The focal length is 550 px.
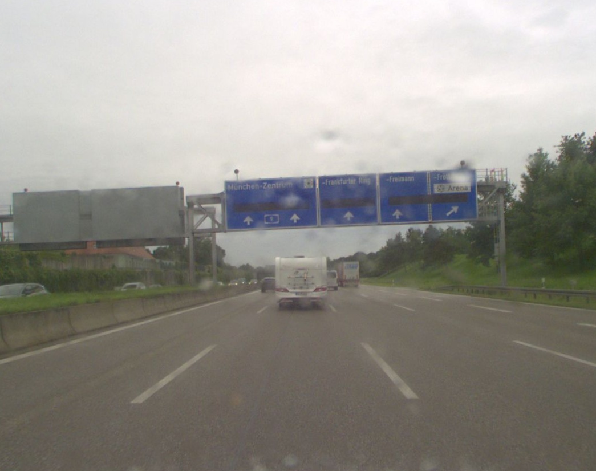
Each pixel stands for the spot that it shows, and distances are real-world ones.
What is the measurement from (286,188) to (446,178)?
1178cm

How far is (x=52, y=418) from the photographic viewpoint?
604 cm

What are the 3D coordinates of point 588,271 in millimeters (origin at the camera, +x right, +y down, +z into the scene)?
(24706, 3067, 46993)

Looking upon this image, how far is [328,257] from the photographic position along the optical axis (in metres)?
25.3

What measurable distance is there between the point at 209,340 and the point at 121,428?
8.12 meters

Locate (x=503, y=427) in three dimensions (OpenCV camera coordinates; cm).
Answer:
(203, 188, 535)

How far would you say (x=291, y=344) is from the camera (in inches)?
499

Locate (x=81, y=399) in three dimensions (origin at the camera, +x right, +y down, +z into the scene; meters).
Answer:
(-2.80, 2.10, 6.99)

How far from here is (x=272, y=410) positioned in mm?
6283

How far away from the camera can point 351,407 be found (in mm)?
6301

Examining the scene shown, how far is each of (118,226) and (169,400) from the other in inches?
1957

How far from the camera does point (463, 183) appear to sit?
40829 millimetres

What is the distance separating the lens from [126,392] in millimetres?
7374

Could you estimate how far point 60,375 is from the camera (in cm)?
887

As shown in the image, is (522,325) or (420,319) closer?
(522,325)

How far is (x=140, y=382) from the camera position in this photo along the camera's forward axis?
321 inches

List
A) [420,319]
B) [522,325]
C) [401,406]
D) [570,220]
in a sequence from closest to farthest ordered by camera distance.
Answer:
1. [401,406]
2. [522,325]
3. [420,319]
4. [570,220]

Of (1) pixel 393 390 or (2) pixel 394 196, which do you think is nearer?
(1) pixel 393 390

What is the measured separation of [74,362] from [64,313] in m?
5.29

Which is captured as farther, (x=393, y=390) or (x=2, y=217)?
(x=2, y=217)

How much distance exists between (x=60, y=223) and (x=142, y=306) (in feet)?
119

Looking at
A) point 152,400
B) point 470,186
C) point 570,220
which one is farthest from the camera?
point 570,220

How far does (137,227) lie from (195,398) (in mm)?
49053
